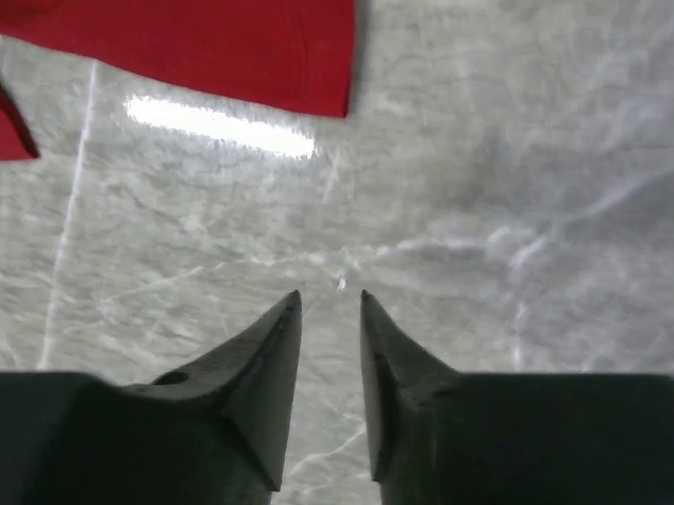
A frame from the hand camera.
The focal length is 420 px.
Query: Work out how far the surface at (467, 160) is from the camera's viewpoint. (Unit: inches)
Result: 6.9 inches
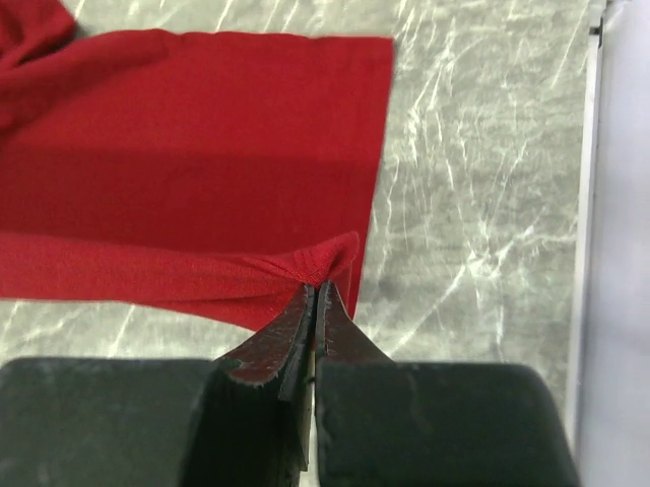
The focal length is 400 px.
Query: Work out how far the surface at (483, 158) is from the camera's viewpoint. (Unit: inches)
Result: 13.8 inches
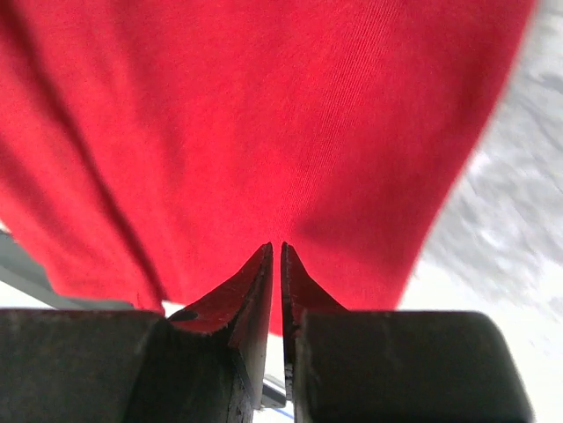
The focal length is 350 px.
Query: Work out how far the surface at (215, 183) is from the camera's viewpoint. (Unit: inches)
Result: 6.3 inches
